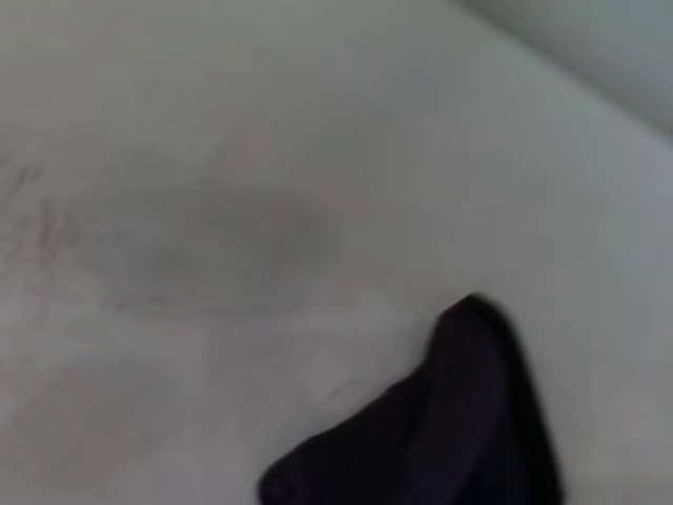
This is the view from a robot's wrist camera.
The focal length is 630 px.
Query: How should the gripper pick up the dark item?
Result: Pinch it gently near its raised tip and lift slowly.
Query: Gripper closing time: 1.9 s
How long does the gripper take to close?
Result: 1.9 s
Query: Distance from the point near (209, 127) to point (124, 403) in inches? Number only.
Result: 5.6
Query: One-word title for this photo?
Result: Blurry
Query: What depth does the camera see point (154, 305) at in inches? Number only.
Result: 11.5
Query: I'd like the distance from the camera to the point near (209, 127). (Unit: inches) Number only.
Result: 13.0
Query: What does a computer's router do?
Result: Directs data between networks
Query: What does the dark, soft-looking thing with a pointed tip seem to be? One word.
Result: Fabric
